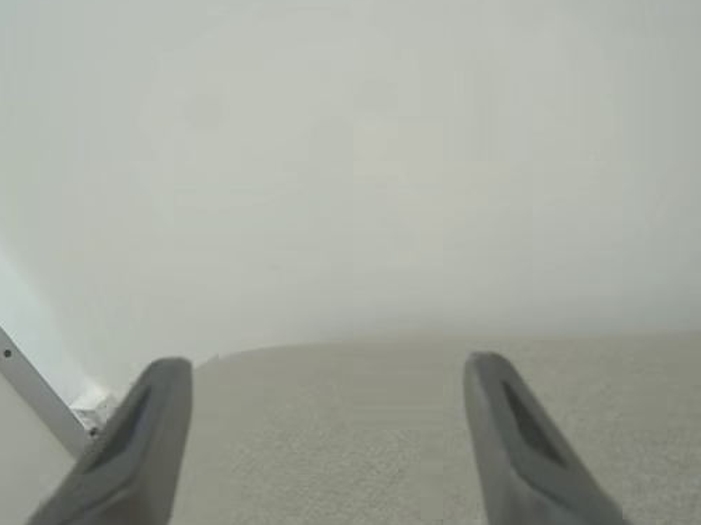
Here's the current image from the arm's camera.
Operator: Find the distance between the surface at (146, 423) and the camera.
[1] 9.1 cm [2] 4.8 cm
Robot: [1] 9.1 cm
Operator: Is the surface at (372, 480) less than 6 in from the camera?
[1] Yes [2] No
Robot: [2] No
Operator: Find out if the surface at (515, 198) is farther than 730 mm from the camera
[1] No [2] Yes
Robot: [1] No
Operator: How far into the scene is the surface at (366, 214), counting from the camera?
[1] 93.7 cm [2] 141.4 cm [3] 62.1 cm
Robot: [3] 62.1 cm
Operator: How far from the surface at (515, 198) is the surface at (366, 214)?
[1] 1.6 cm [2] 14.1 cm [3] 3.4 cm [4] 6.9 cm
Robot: [2] 14.1 cm
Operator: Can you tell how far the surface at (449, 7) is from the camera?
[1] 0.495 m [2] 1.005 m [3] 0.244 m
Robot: [1] 0.495 m
